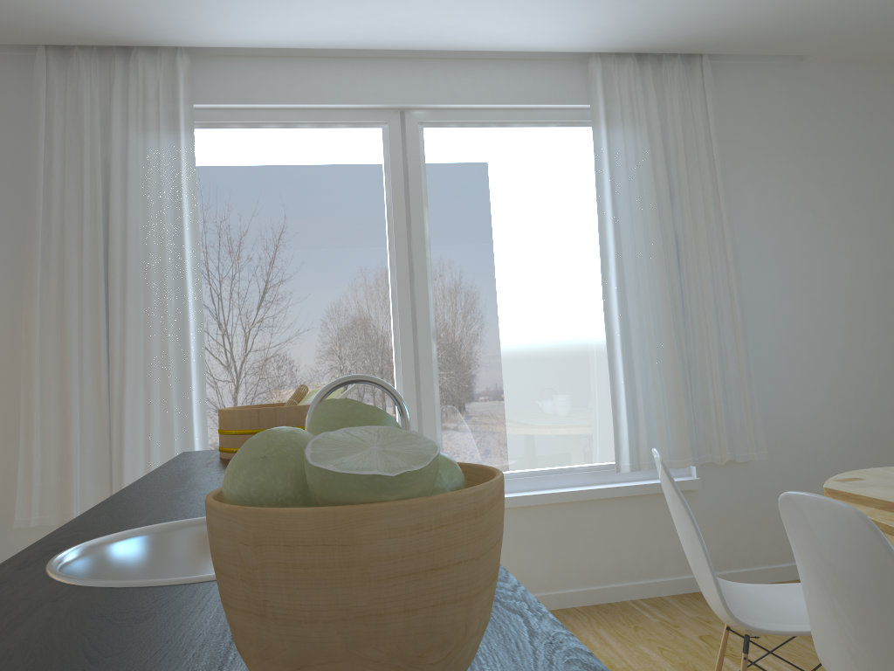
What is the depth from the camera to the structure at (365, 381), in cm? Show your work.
Edge pixels: (305, 420), (410, 420)
Real span parallel to the image plane: about 14.5 cm
Span in the image = 410 - 305 = 105 px
Focal length: about 770 px
Distance = focal length * real span / span in the image = 770 * 14.5 / 105 = 106.3 cm
